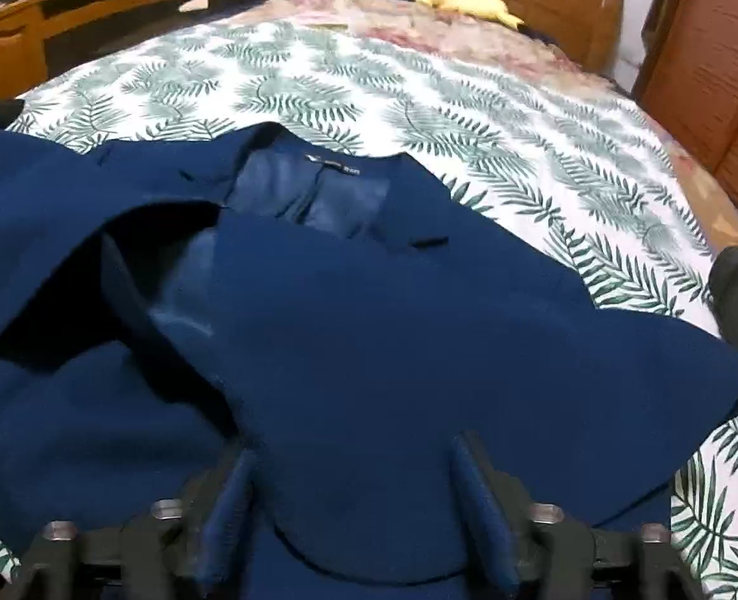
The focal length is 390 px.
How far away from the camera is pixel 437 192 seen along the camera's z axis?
26.8cm

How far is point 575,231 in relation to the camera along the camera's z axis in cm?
32.9

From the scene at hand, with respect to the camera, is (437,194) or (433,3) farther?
(433,3)

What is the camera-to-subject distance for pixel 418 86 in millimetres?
548

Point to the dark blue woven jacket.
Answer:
(367, 318)

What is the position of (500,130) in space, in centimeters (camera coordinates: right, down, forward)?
(17.7, -22.9, 47.1)

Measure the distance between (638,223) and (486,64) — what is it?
70.4 centimetres

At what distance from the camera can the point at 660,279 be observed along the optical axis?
1.005 ft

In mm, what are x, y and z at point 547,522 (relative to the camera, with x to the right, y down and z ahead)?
(38, 45, 66)

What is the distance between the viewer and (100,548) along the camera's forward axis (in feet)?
0.170

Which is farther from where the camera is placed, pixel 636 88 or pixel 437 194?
pixel 636 88

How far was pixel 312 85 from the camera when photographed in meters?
0.489

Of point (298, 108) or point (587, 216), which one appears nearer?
point (587, 216)

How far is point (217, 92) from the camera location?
441mm

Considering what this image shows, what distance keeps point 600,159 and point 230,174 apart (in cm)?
49.9

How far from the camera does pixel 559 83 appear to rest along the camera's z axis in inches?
34.74

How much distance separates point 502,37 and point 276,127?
131.7 centimetres

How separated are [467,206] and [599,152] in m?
0.388
